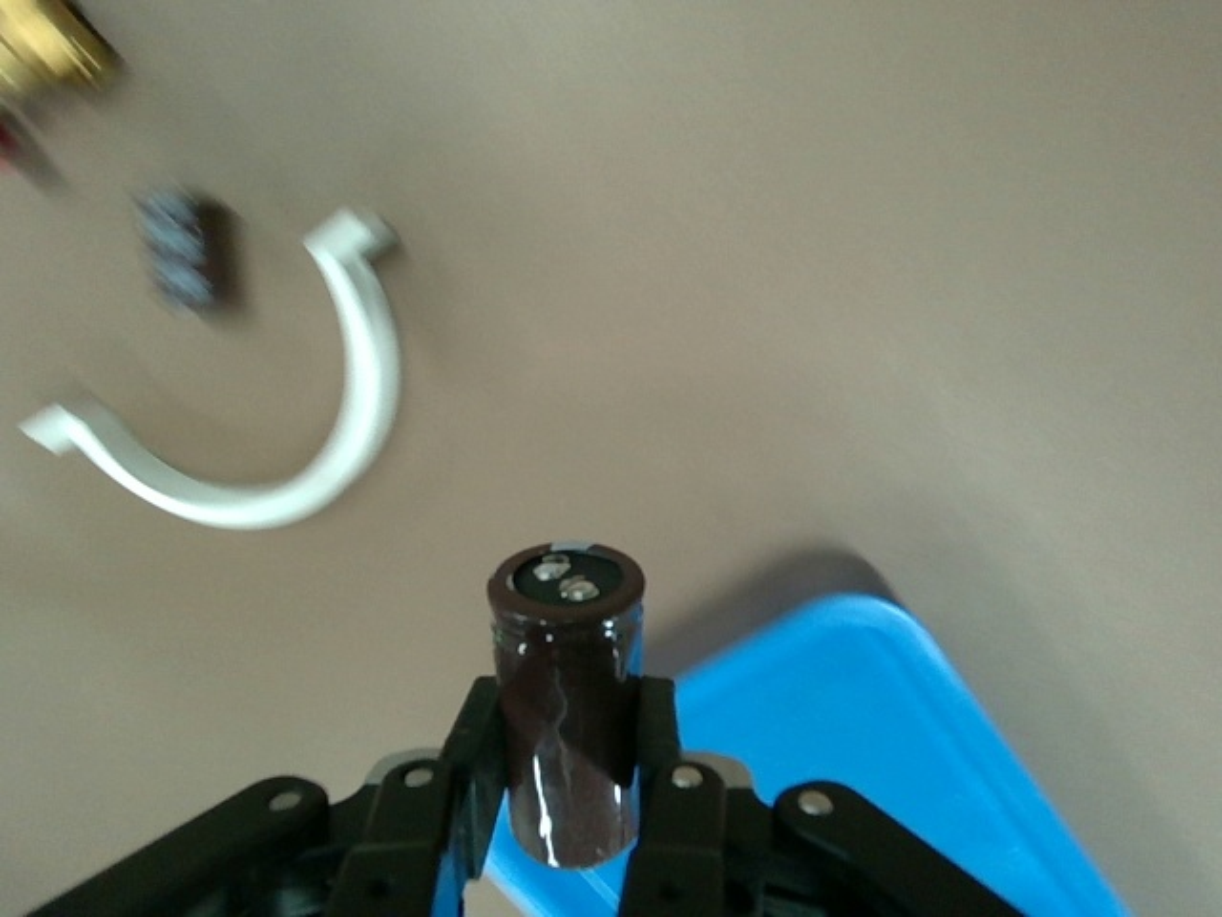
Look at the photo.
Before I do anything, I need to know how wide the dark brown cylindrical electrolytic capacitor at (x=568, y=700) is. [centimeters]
Approx. 2.6 centimeters
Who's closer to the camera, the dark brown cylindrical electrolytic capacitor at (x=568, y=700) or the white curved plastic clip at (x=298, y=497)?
The dark brown cylindrical electrolytic capacitor
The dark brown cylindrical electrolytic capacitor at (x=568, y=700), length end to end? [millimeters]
Approx. 65 millimeters
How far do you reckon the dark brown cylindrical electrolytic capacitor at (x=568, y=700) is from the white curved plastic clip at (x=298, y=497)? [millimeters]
Approx. 253 millimeters
